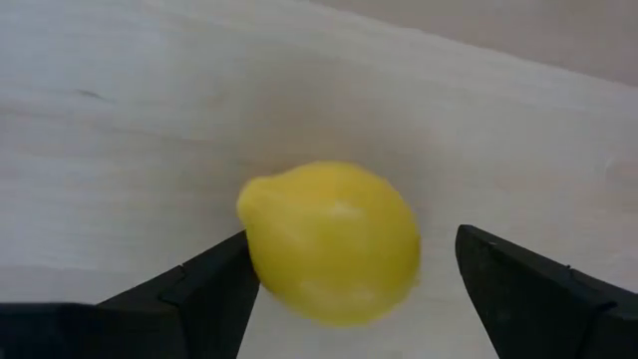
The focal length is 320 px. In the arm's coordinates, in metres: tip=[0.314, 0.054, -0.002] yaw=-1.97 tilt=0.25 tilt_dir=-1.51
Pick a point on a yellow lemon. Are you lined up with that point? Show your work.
Yellow lemon: pixel (331, 242)
Where the gripper would land: (351, 238)
Offset right in the picture ≈ -0.012 m
Offset up in the picture ≈ 0.008 m
Picture right, in the arm's axes = (cos(yaw), sin(yaw)) = (cos(-1.97), sin(-1.97)) = (-0.389, -0.921)
Picture up, in the arm's axes = (-sin(yaw), cos(yaw)) = (0.921, -0.389)
Move = offset right × picture right + offset up × picture up = -0.012 × (-0.389, -0.921) + 0.008 × (0.921, -0.389) = (0.012, 0.008) m
Target = tip + move = (0.314, 0.054) + (0.012, 0.008) = (0.326, 0.062) m
Length of the move = √(0.012² + 0.008²) = 0.014 m
Lined up (within 0.02 m)? 0.014 < 0.02, so yes
